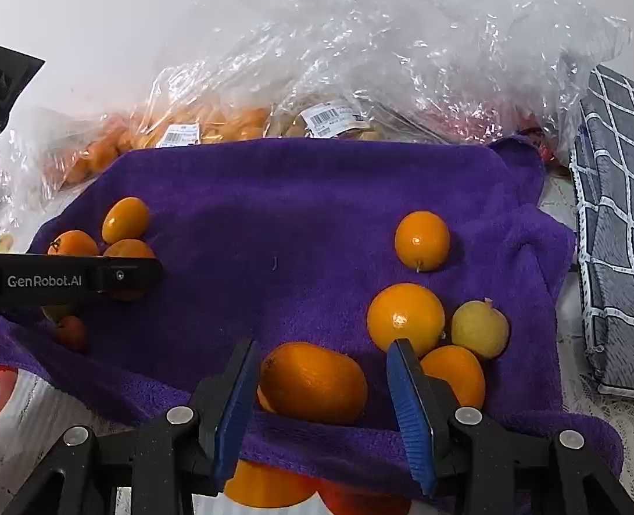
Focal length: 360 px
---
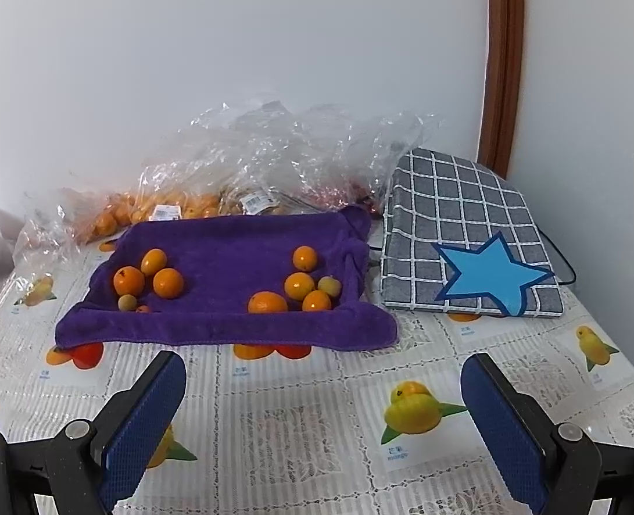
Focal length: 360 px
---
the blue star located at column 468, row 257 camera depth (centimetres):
45.1
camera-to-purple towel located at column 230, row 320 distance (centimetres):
36.0
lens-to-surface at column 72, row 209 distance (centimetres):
50.4
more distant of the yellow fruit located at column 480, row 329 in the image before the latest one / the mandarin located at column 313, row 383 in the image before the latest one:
yellow fruit
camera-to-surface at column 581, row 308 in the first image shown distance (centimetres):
15.5
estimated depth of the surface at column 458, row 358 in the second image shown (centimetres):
34.6
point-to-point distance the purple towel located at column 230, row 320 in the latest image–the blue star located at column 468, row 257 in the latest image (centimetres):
31.3
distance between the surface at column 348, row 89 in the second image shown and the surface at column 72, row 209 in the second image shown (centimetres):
53.8
